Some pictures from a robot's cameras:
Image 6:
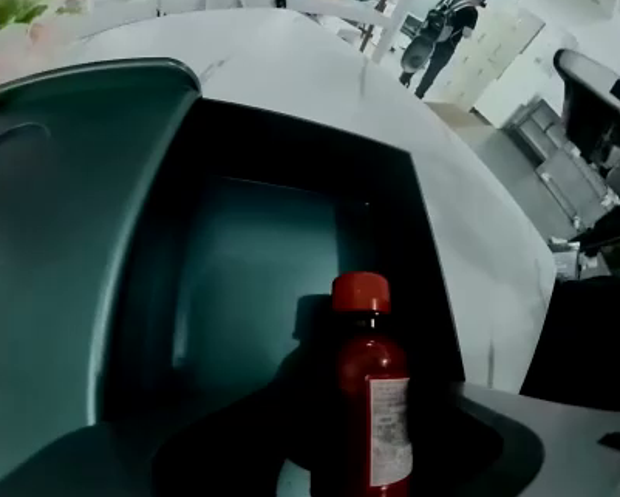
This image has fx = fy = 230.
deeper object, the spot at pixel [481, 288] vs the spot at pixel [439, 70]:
the spot at pixel [439, 70]
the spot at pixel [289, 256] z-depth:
135 millimeters
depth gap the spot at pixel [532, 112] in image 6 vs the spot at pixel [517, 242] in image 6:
1883 millimeters
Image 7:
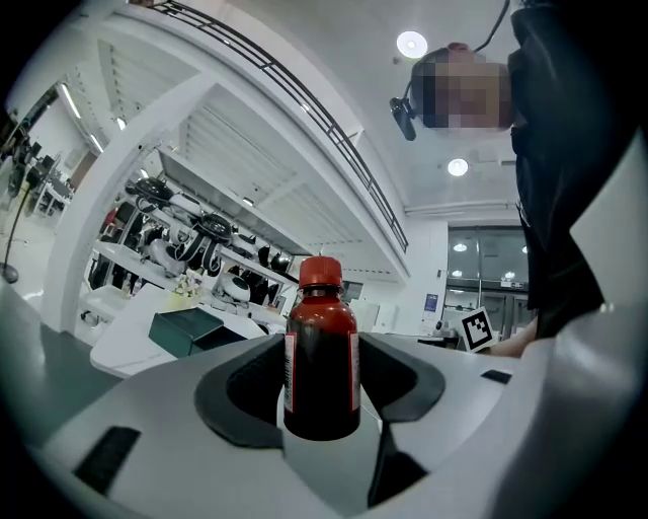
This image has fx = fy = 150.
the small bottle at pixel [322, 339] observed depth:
98 millimeters
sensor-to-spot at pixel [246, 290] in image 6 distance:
122 millimeters
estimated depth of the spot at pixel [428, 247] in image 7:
3886 millimeters
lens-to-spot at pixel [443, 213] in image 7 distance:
3757 millimeters
